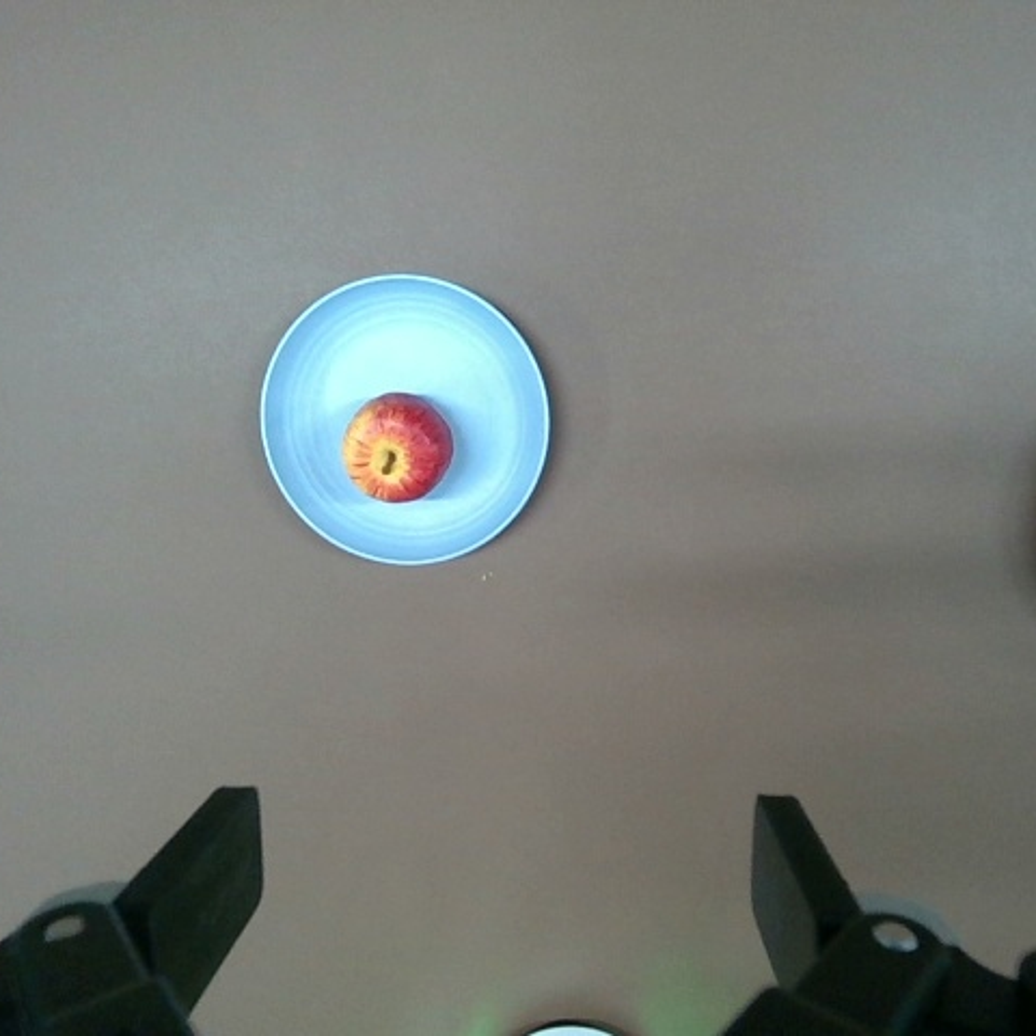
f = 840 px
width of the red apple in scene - 2.7 inches.
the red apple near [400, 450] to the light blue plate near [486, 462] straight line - 3.0 inches.
